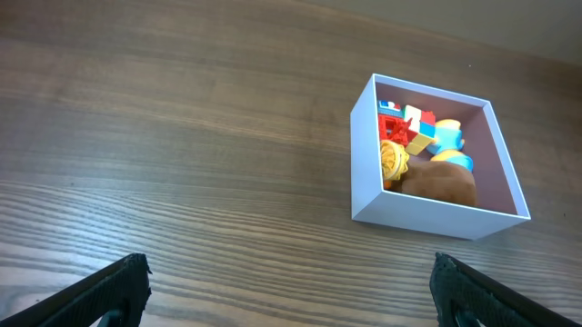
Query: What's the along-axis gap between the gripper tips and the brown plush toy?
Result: About 24.5 cm along the axis.
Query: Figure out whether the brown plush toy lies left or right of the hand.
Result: For the brown plush toy, it's right.
